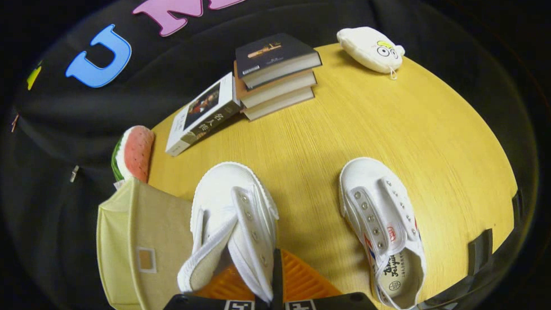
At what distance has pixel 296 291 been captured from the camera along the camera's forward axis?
71 mm

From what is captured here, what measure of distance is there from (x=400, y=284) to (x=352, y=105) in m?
0.360

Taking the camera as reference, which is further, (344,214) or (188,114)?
(188,114)

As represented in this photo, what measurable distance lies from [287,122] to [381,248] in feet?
1.029

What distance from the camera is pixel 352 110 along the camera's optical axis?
335 millimetres

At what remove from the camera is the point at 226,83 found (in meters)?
0.454

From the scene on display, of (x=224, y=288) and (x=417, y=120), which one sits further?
(x=417, y=120)

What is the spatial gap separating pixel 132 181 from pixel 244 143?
0.811ft

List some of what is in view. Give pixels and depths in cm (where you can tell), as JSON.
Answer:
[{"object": "white plush pouch", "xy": [370, 48]}, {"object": "watermelon-slice plush", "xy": [134, 153], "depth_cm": 47.1}, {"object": "white canvas shoe", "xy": [234, 218]}, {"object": "wooden table", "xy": [355, 127], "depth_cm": 31.2}, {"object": "pale yellow fabric storage box", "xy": [141, 251], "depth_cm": 14.7}]

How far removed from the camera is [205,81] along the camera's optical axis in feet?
2.185

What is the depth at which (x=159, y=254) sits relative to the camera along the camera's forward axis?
0.554 feet

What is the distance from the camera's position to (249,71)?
34.0 cm

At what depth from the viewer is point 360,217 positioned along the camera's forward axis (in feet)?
0.614

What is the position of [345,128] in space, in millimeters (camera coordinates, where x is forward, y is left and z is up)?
(320, -127, 58)

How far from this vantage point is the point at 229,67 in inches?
25.47

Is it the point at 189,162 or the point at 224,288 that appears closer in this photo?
the point at 224,288

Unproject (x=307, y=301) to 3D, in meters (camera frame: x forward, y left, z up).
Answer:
(0.055, -0.015, -0.073)

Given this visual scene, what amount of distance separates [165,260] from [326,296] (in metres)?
0.217
